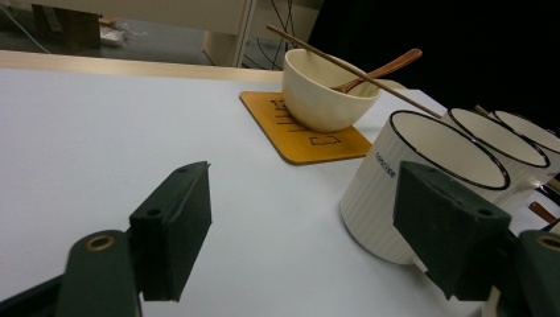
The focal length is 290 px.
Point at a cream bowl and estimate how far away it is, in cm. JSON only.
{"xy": [325, 108], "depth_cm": 30.5}
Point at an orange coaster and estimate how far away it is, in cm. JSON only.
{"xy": [305, 147], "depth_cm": 31.5}
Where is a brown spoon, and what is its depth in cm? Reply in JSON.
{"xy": [412, 54], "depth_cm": 36.7}
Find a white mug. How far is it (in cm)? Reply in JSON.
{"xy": [403, 141], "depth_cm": 18.5}
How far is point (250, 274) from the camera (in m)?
0.18
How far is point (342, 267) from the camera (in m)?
0.21
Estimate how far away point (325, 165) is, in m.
0.30
